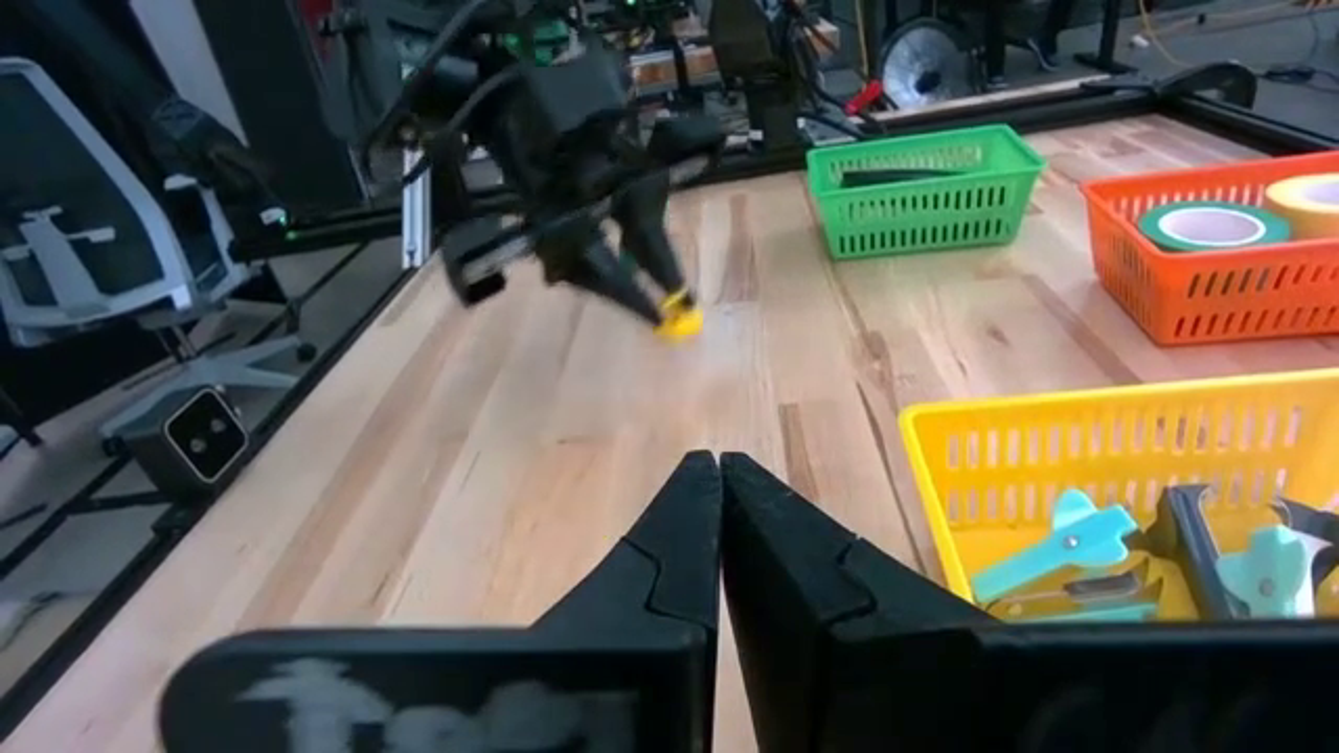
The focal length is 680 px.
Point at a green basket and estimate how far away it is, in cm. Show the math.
Location: (936, 212)
Edge pixels: (819, 205), (1033, 180)
Size in pixels = √((1033 − 819)² + (205 − 180)²) = 215 px
Physical size ≈ 13.7 cm
Depth = focal length × physical size / size in pixels = 680 × 13.7 / 215 = 43.3 cm
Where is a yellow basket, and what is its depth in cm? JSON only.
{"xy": [1239, 431], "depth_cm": 23.6}
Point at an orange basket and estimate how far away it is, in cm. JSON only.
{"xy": [1210, 295], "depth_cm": 31.9}
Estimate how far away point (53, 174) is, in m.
1.687
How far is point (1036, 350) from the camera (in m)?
0.363
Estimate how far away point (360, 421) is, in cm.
43.0
